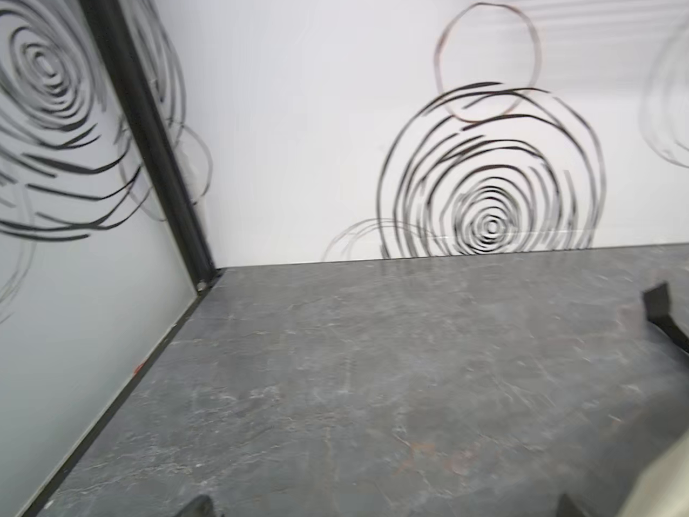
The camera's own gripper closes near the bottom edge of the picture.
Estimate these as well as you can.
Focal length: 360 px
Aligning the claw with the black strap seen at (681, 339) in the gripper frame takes 10.7in right and 3.6in down.
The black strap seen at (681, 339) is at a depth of 13.2in.
